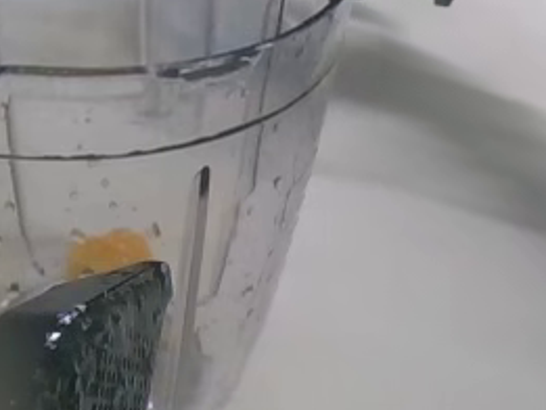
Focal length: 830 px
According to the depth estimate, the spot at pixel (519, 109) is 47.0 cm from the camera.
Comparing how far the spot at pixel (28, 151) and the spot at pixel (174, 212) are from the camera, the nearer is the spot at pixel (28, 151).
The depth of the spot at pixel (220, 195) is 17.7 cm.
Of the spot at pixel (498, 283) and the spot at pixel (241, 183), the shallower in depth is the spot at pixel (241, 183).
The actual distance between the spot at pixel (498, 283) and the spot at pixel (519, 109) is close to 14.5 cm.
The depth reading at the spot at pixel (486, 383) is 32.1 cm.
